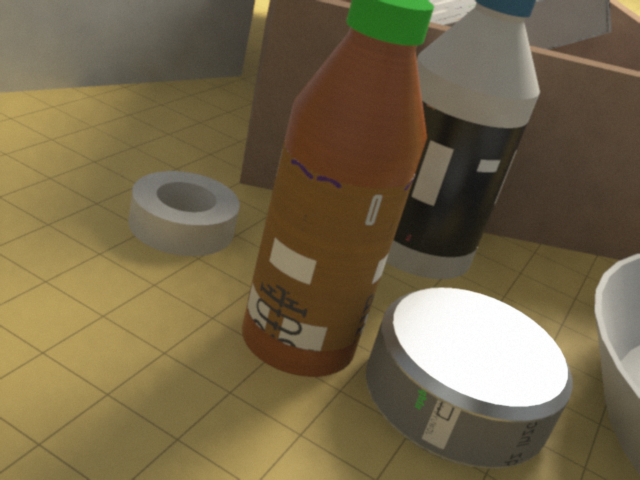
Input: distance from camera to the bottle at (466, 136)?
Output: 389 mm.
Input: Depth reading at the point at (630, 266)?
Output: 407 mm.
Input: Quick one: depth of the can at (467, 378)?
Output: 304 mm.
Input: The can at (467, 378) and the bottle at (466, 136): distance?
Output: 138 mm.
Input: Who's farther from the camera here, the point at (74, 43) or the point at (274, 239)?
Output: The point at (74, 43).
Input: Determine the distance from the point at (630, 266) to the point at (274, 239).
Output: 207 mm.
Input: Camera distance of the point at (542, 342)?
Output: 339 mm.
